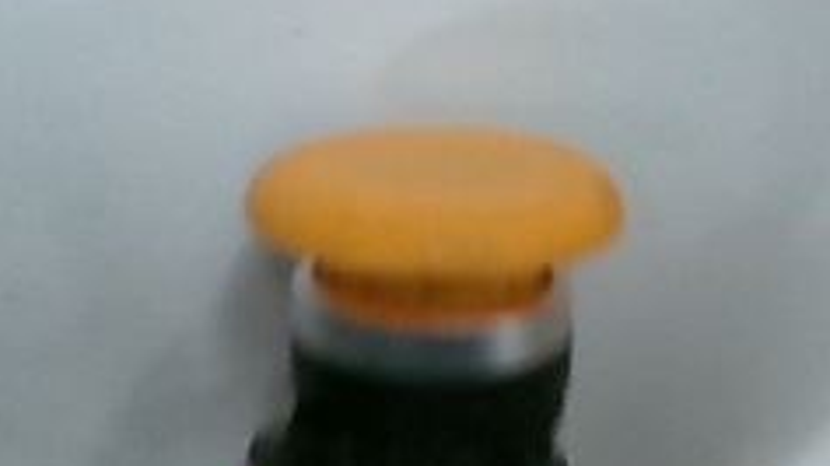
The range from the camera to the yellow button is 14cm.
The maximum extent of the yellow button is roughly 4cm.
